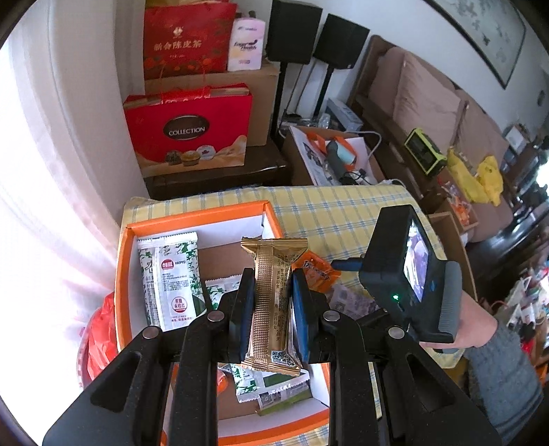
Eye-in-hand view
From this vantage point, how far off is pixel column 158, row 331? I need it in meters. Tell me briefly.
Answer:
The z-distance from the camera to pixel column 158, row 331 is 0.068 meters.
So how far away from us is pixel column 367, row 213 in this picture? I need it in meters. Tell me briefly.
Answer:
The camera is separated from pixel column 367, row 213 by 0.383 meters.
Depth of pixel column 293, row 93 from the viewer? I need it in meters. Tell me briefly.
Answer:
Pixel column 293, row 93 lies at roughly 0.923 meters from the camera.
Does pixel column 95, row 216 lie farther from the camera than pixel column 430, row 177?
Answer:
No
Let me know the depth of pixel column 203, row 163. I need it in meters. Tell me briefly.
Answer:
The estimated depth of pixel column 203, row 163 from the camera is 0.590 meters.
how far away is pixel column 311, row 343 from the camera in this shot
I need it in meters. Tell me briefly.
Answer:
The camera sees pixel column 311, row 343 at a depth of 0.073 meters.
